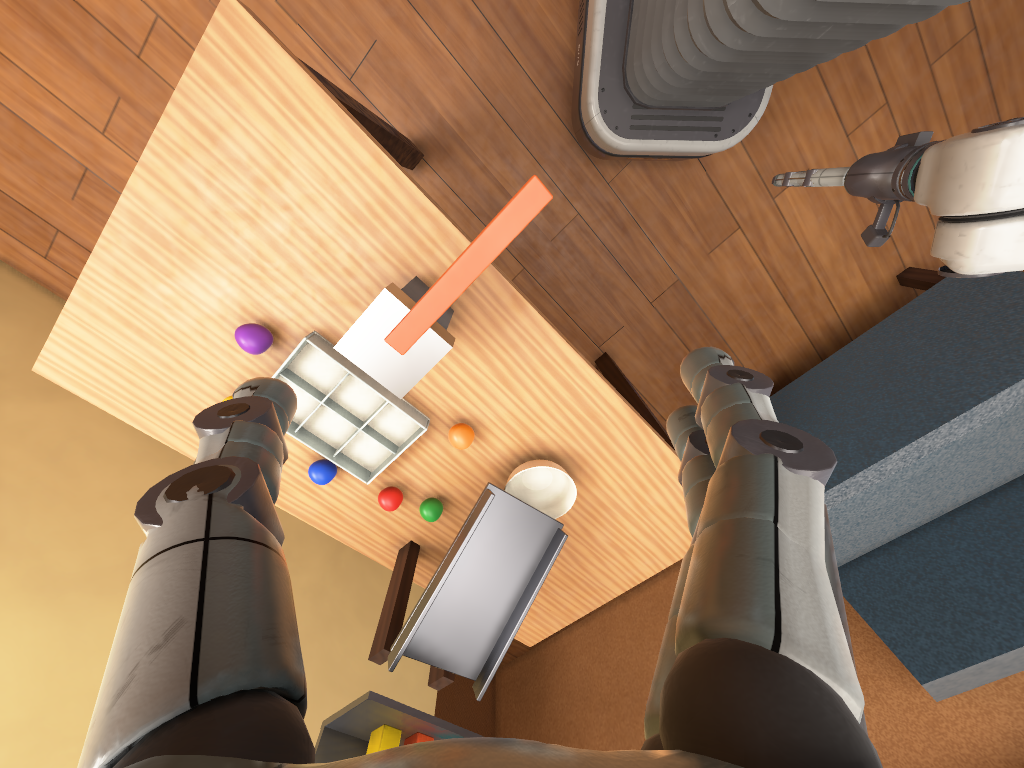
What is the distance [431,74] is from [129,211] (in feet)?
3.178

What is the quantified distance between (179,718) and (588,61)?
121.4 centimetres

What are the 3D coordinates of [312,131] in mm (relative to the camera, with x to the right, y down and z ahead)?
(-234, -296, 424)

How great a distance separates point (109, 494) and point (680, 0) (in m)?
1.818

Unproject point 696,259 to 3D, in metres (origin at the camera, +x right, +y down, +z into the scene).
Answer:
(0.686, -0.463, 1.341)

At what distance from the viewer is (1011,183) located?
12.59 inches

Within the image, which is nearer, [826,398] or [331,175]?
[331,175]

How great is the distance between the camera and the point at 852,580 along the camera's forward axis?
53.89 inches

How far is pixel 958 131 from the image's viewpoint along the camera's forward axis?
118.9cm

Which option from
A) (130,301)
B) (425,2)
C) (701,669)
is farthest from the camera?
(425,2)

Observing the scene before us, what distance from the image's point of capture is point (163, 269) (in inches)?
19.11

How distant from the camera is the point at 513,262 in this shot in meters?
1.322

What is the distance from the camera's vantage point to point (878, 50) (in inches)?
42.82

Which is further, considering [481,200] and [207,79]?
[481,200]

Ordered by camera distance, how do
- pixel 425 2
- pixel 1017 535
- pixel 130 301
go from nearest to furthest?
pixel 130 301 < pixel 425 2 < pixel 1017 535

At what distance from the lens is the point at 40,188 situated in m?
1.165

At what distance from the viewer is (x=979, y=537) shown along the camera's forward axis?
1215 millimetres

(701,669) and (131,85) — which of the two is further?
(131,85)

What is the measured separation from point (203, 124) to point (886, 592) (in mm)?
2168

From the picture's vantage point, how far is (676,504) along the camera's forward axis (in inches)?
28.15

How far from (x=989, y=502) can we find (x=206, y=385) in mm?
2274

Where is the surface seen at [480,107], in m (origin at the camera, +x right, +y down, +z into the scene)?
(-0.097, -0.853, 1.113)

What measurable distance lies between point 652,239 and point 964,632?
1578 millimetres
